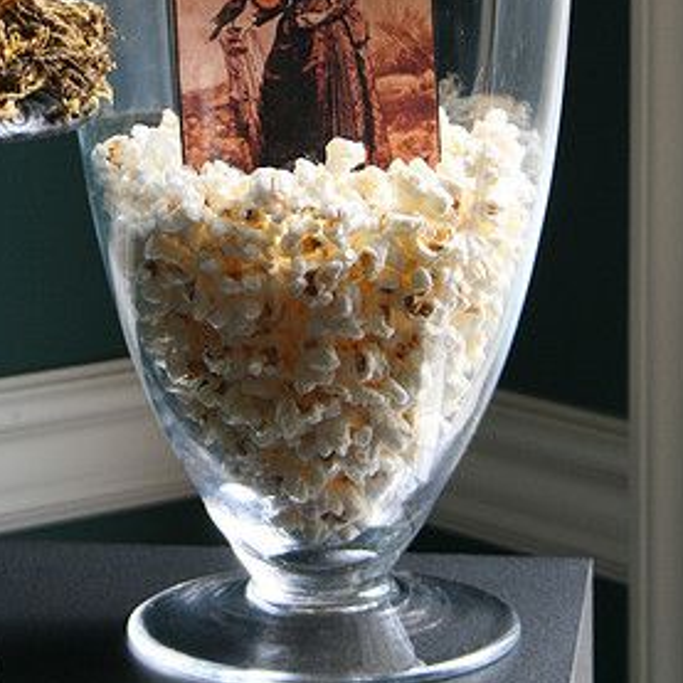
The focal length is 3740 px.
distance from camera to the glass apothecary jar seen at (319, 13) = 4.0 ft
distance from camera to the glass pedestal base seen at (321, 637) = 4.1 ft
